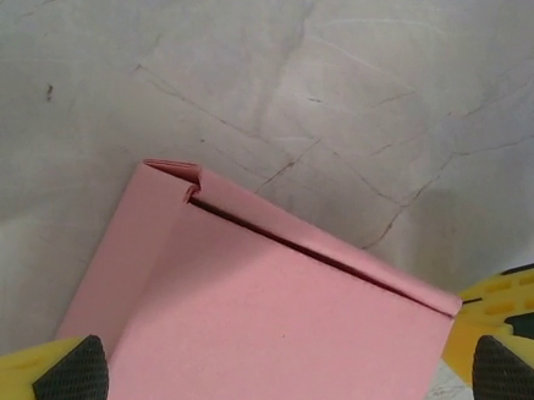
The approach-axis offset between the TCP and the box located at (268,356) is 1.9 cm.
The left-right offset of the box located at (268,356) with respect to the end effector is 0.5 cm to the left.
